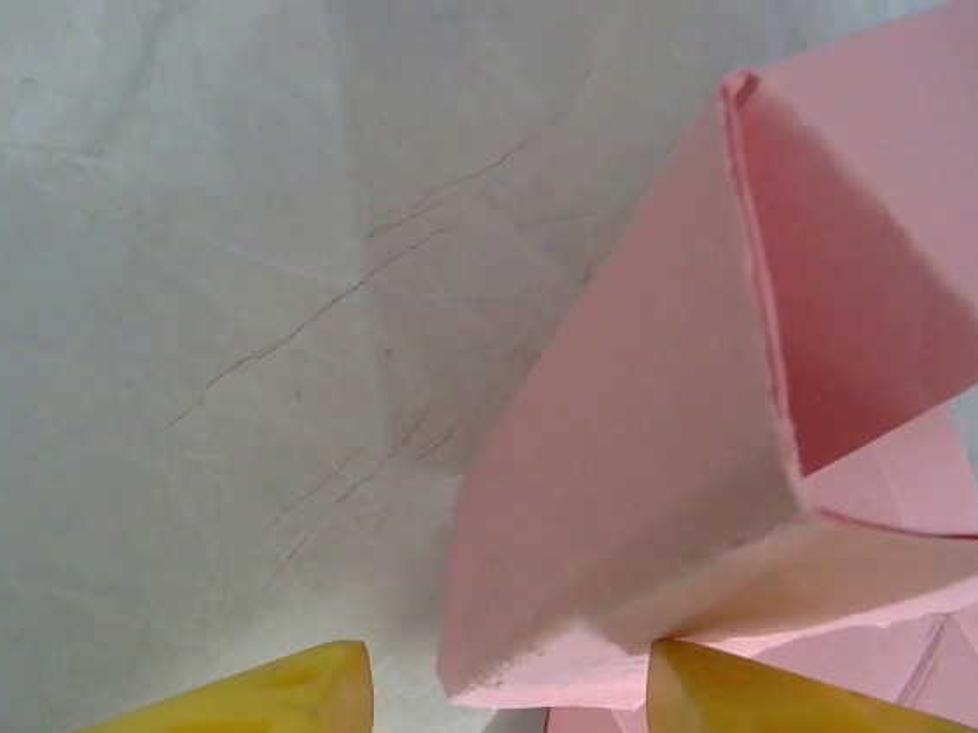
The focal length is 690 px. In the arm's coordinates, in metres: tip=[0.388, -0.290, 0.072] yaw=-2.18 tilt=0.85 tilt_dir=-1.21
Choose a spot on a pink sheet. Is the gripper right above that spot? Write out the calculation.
Pink sheet: pixel (846, 252)
Going straight down, the gripper lands at: (370, 647)
Offset right in the picture ≈ 0.010 m
Offset up in the picture ≈ 0.046 m
Picture right, in the arm's axes = (cos(yaw), sin(yaw)) = (cos(-2.18), sin(-2.18)) = (-0.572, -0.820)
Picture up, in the arm's axes = (-sin(yaw), cos(yaw)) = (0.820, -0.572)
Move = offset right * picture right + offset up * picture up = 0.010 * (-0.572, -0.820) + 0.046 * (0.820, -0.572) = (0.032, -0.035) m
Goal = tip + move = (0.388, -0.290) + (0.032, -0.035) = (0.420, -0.325) m
Length of the move = sqrt(0.032^2 + (-0.035)^2) = 0.047 m
Lined up (within 0.02 m)? 0.047 >= 0.02, so no
